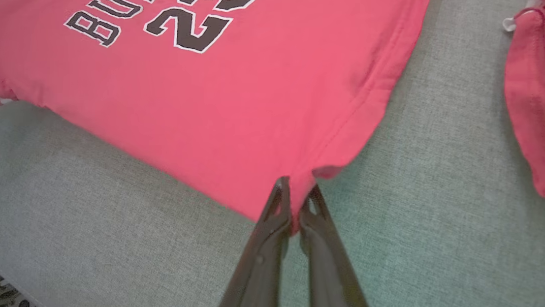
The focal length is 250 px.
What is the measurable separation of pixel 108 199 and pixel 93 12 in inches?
6.98

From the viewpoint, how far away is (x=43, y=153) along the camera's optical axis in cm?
23.1

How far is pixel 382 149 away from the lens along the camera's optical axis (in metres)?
0.158

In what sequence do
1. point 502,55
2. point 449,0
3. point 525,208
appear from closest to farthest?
point 525,208, point 502,55, point 449,0

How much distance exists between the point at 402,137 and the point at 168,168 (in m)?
0.152

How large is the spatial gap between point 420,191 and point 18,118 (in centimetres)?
35.9

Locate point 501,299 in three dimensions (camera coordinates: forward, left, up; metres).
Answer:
(0.120, -0.125, -0.080)

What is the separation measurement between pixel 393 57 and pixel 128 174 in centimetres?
20.9

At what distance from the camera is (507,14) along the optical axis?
0.571 feet

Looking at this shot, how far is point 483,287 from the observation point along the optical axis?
0.123m

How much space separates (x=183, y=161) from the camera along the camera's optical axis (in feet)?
0.533

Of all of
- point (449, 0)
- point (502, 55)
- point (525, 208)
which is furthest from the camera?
point (449, 0)

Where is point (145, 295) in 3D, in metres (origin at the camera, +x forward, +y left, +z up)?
(0.173, 0.087, -0.098)

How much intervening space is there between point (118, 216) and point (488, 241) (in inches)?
9.70

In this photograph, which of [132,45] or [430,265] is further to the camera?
[132,45]

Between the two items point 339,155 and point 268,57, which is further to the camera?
point 268,57

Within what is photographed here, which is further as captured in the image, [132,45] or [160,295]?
[132,45]

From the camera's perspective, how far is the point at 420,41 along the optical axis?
0.177 metres

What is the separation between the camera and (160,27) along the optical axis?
22.2 centimetres

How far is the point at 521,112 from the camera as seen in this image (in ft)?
0.425

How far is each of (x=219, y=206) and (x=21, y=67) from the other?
0.214m

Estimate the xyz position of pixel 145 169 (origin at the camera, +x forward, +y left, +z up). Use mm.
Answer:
(197, 96, -12)

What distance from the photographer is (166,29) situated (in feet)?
0.717
